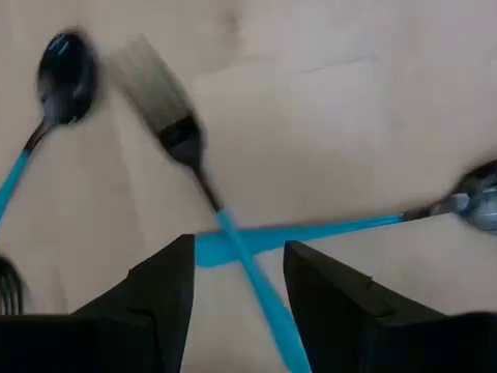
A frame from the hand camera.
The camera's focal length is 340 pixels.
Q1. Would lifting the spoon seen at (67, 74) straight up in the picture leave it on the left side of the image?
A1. yes

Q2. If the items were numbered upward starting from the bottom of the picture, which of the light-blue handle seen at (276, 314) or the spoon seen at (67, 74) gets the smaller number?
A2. the light-blue handle

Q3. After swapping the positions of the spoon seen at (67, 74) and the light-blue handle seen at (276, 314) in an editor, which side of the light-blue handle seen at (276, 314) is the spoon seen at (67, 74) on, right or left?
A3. right

